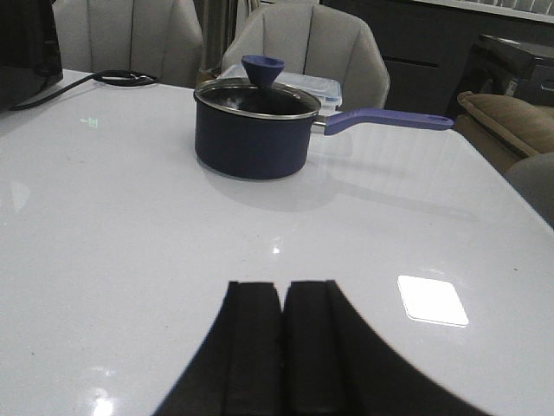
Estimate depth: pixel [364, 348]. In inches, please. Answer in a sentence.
The camera sees pixel [364, 348] at a depth of 3.4 inches.
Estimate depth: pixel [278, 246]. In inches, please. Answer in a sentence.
The camera sees pixel [278, 246] at a depth of 17.4 inches.
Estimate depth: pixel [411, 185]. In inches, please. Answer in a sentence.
The camera sees pixel [411, 185] at a depth of 24.6 inches.
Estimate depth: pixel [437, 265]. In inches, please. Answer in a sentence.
The camera sees pixel [437, 265] at a depth of 17.9 inches.
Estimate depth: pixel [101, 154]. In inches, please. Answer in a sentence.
The camera sees pixel [101, 154] at a depth of 22.2 inches.
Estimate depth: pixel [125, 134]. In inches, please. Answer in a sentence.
The camera sees pixel [125, 134] at a depth of 24.8 inches.
